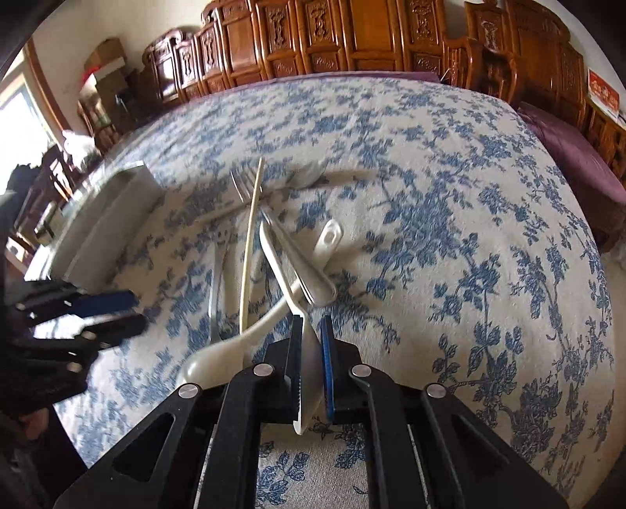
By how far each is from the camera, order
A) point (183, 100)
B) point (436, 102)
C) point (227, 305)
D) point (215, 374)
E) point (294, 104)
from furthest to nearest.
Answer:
1. point (183, 100)
2. point (294, 104)
3. point (436, 102)
4. point (227, 305)
5. point (215, 374)

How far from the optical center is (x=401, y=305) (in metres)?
0.144

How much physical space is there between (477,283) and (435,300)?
0.121 ft

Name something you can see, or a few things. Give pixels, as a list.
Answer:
- bright window [23, 117]

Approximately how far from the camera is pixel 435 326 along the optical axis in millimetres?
132

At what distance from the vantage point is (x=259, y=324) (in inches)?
5.82

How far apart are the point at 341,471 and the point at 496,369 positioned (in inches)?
4.32

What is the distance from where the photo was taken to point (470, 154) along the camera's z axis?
0.216 metres

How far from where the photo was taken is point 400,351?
0.129m

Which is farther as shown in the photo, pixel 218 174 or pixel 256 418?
pixel 218 174

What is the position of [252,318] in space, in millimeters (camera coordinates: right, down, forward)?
(-41, 37, 159)

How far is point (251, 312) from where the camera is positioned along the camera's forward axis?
6.37 inches

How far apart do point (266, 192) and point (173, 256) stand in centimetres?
11.2

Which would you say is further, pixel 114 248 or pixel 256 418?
pixel 114 248

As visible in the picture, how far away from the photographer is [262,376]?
0.073m

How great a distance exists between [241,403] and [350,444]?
0.085 m

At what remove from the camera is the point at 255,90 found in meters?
0.504

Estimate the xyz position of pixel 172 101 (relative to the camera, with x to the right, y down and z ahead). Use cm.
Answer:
(-101.4, -118.5, 124.3)
